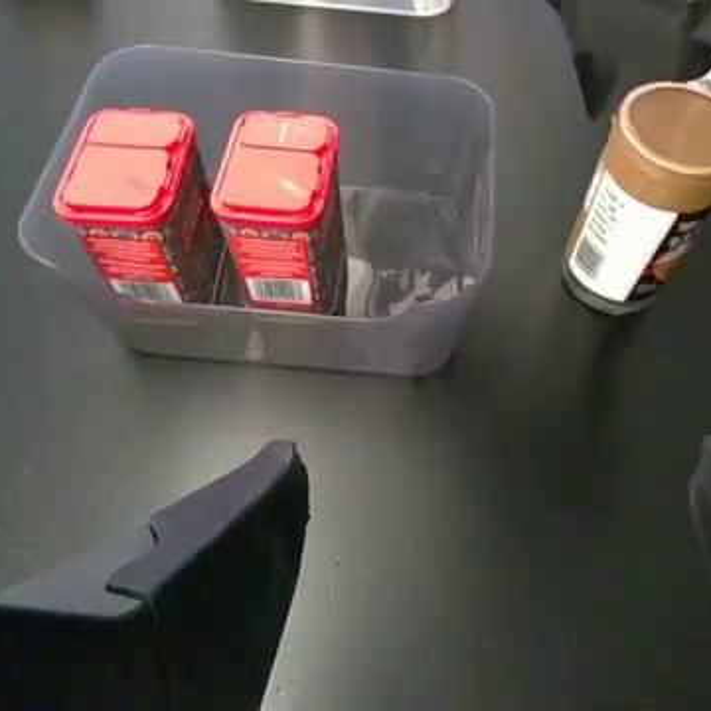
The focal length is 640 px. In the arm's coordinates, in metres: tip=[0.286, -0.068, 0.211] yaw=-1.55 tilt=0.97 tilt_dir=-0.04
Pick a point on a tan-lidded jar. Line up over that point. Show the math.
Tan-lidded jar: pixel (678, 147)
Going straight down, the gripper lands at: (422, 678)
Offset right in the picture ≈ 0.101 m
Offset up in the picture ≈ 0.196 m
Picture right, in the arm's axes = (cos(yaw), sin(yaw)) = (cos(-1.55), sin(-1.55)) = (0.021, -1.000)
Picture up, in the arm's axes = (-sin(yaw), cos(yaw)) = (1.000, 0.021)
Move = offset right × picture right + offset up × picture up = 0.101 × (0.021, -1.000) + 0.196 × (1.000, 0.021) = (0.198, -0.097) m
New position = tip + move = (0.286, -0.068) + (0.198, -0.097) = (0.484, -0.165) m
Length of the move = √(0.198² + (-0.097)²) = 0.220 m
Lined up before the move (within 0.02 m)? 0.220 ≥ 0.02, so no
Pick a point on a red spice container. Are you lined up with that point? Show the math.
Red spice container: pixel (133, 188)
Going straight down, the gripper lands at: (422, 678)
Offset right in the picture ≈ -0.134 m
Offset up in the picture ≈ 0.166 m
Picture right, in the arm's axes = (cos(yaw), sin(yaw)) = (cos(-1.55), sin(-1.55)) = (0.021, -1.000)
Picture up, in the arm's axes = (-sin(yaw), cos(yaw)) = (1.000, 0.021)
Move = offset right × picture right + offset up × picture up = -0.134 × (0.021, -1.000) + 0.166 × (1.000, 0.021) = (0.163, 0.137) m
New position = tip + move = (0.286, -0.068) + (0.163, 0.137) = (0.449, 0.069) m
Length of the move = √(0.163² + 0.137²) = 0.213 m
Lined up (within 0.02 m)? 0.213 ≥ 0.02, so no
